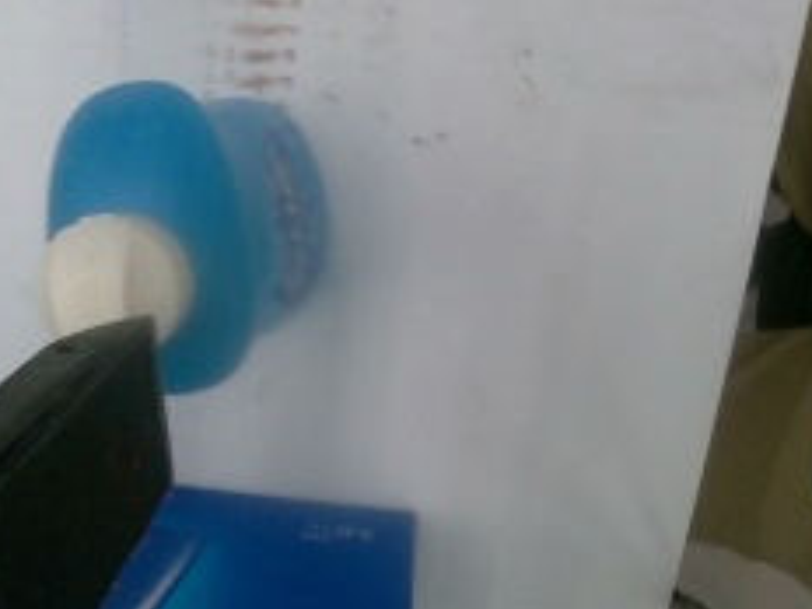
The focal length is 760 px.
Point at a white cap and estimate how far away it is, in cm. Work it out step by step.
Position in the image: (120, 274)
Endpoints: (47, 276), (190, 276)
Apparent span = 190 - 47 = 143 px
True span ~ 3.0 cm
Depth = focal length * true span / apparent span = 760 * 3.0 / 143 = 15.9 cm
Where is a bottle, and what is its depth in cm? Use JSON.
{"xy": [187, 222], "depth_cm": 18.7}
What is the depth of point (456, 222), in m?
0.358
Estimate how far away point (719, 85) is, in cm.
34.6
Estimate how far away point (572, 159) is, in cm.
35.2
